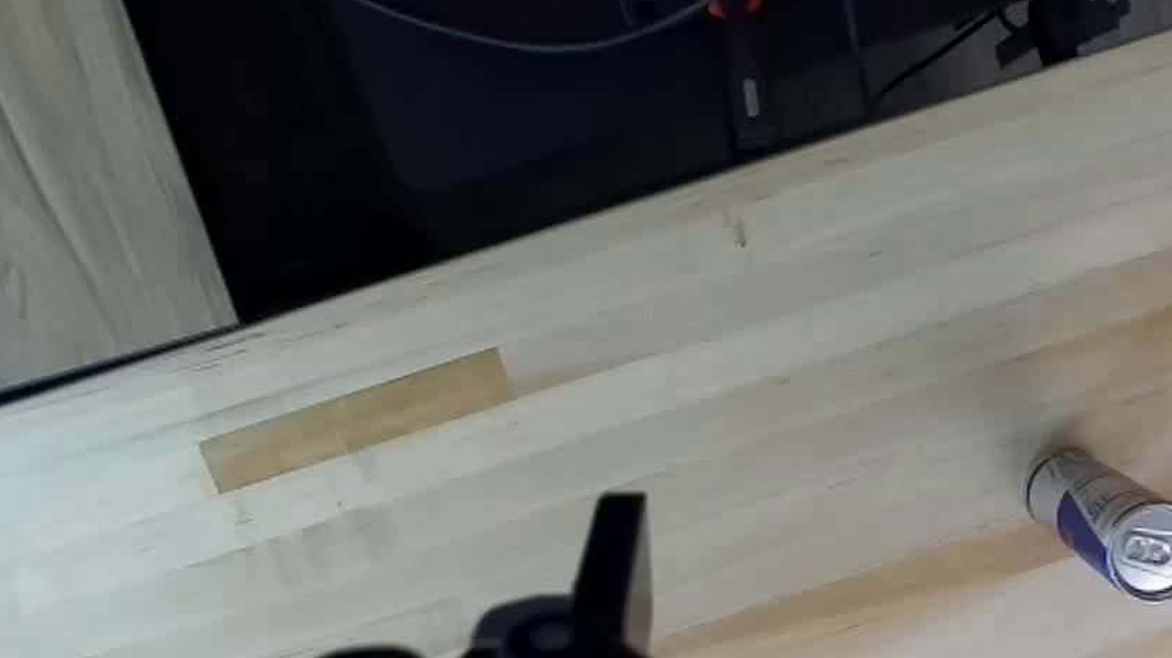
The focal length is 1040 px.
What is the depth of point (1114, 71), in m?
0.61
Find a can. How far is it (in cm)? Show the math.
Location: (1113, 523)
Edge pixels: (1089, 565), (1137, 482)
Size in pixels = √((1137 − 1089)² + (565 − 482)²) = 96 px
Actual size ≈ 5.1 cm
Depth = focal length × actual size / size in pixels = 1040 × 5.1 / 96 = 55.2 cm
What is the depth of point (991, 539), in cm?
66.6
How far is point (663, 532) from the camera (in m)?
0.65
